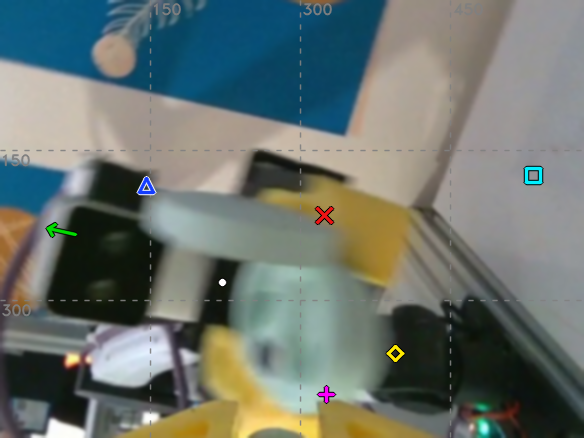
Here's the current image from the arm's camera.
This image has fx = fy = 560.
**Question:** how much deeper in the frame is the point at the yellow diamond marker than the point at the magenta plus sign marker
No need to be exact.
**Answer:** 352 millimeters

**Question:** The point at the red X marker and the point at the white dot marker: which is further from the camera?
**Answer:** The point at the white dot marker

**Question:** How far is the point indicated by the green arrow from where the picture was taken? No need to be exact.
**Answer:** 189 millimeters

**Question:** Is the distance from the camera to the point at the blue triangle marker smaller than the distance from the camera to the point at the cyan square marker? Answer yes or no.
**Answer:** Yes

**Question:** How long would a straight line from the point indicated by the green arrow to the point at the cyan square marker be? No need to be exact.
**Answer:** 497 millimeters

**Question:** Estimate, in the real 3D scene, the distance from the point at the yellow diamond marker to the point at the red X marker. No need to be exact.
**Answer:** 351 millimeters

